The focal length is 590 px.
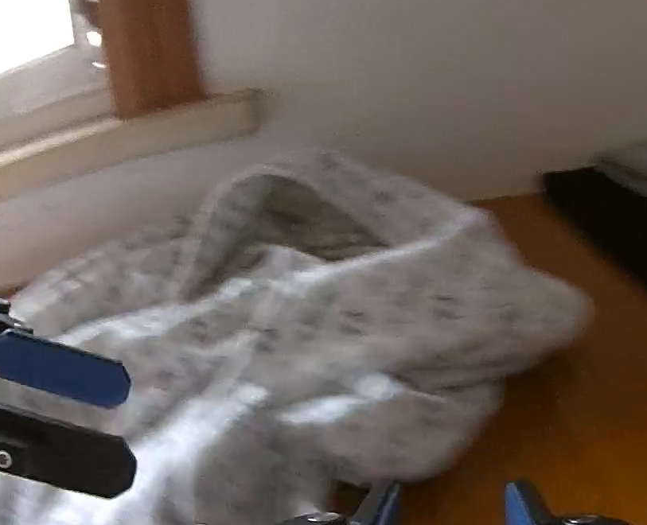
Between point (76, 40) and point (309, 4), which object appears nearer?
point (309, 4)

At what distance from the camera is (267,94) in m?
0.459

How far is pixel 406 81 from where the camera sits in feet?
1.482

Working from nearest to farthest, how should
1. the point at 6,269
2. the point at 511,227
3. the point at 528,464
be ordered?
the point at 528,464 < the point at 511,227 < the point at 6,269

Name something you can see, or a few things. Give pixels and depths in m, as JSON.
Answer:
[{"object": "counter", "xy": [641, 453], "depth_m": 0.194}]

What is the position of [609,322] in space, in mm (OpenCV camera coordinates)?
(144, 28, 277)

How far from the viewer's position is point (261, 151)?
47.7 cm

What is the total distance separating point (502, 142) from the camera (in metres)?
0.466

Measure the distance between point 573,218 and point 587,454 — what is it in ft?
0.768

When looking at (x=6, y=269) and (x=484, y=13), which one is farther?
(x=6, y=269)

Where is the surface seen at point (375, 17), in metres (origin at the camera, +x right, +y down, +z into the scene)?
(0.032, -0.189, 0.433)

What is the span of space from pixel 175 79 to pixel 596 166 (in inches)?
13.48

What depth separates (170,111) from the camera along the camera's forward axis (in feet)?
1.477

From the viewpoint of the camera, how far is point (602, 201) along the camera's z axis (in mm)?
392

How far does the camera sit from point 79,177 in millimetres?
484

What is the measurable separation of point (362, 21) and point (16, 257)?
36.5 cm

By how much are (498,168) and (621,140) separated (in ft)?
0.366

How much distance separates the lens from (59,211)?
1.629 ft
